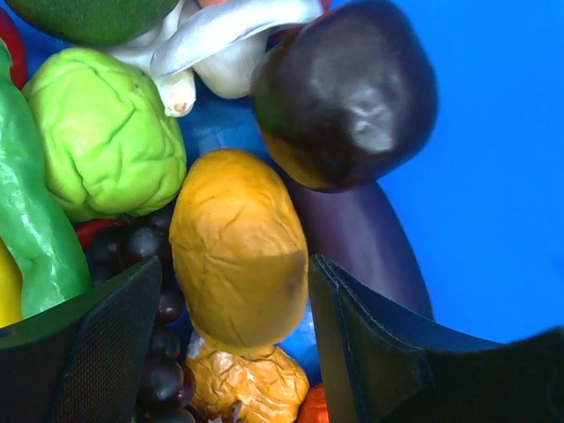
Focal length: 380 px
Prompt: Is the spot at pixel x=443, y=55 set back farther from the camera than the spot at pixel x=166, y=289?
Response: No

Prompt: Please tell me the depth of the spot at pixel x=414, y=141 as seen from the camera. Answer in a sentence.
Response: Its depth is about 4.9 inches.

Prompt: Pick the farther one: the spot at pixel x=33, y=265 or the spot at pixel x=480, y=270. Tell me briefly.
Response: Probably the spot at pixel x=480, y=270.

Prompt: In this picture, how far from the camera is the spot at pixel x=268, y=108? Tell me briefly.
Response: About 4.9 inches.

